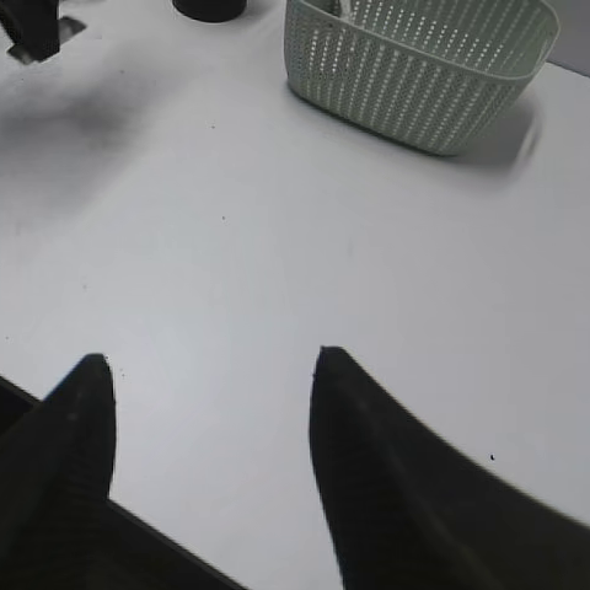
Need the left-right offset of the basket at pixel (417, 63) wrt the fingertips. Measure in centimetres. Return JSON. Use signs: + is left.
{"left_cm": -15.2}
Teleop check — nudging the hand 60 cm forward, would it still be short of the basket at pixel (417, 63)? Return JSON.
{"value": false}
